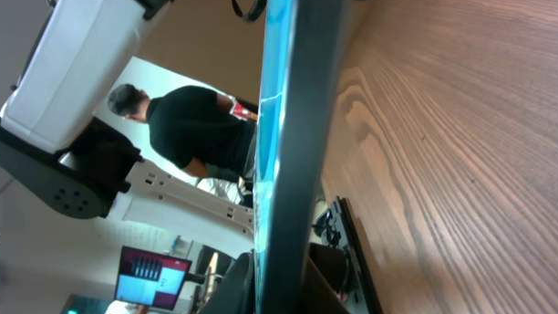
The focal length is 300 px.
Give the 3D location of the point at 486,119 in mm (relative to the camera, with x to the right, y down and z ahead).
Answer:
(231, -42, 329)

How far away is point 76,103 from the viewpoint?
264 millimetres

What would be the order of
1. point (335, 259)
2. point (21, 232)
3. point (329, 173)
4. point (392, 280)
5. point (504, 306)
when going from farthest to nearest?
point (21, 232) > point (329, 173) > point (335, 259) > point (392, 280) > point (504, 306)

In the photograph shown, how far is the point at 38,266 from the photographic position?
357.4 centimetres

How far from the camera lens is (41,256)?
352.7 cm

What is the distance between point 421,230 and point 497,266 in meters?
0.100

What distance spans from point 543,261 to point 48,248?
4.560 metres

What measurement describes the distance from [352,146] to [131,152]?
1.370 ft

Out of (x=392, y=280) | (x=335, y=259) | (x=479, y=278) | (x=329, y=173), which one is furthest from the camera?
(x=329, y=173)

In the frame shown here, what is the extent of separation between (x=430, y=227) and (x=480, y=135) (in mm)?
120

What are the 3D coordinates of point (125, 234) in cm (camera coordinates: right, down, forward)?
(-188.1, 94.4, 357.8)

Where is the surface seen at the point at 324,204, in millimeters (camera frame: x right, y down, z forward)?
(98, 104, 642)

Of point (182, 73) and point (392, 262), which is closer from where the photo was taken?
point (392, 262)

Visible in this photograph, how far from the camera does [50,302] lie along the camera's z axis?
12.290ft

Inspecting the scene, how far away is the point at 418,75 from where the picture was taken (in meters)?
0.468

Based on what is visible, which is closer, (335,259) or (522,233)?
(522,233)

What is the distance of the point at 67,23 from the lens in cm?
22.6

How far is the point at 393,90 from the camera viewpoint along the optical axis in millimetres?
522

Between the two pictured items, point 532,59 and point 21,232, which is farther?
point 21,232

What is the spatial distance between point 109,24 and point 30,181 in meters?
0.181

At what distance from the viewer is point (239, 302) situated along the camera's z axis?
64mm

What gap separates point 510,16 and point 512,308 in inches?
12.22

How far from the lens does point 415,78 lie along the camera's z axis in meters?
0.473
